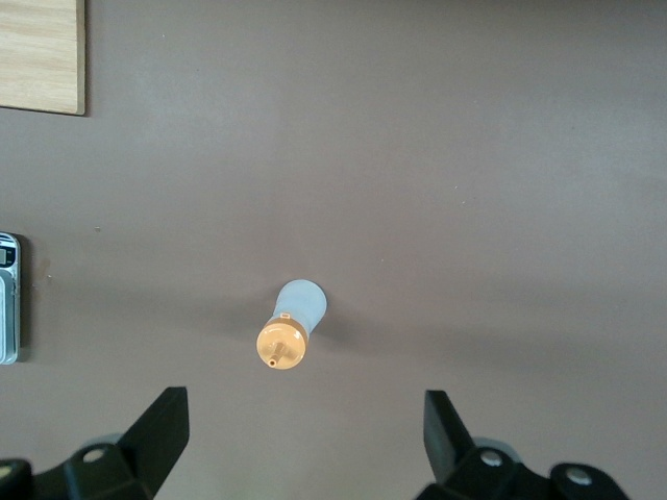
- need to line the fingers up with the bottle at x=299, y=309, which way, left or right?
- Left
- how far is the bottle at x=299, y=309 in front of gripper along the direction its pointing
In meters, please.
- 0.309m
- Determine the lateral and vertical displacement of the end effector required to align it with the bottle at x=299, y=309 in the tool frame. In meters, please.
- Left 0.029m, down 0.045m
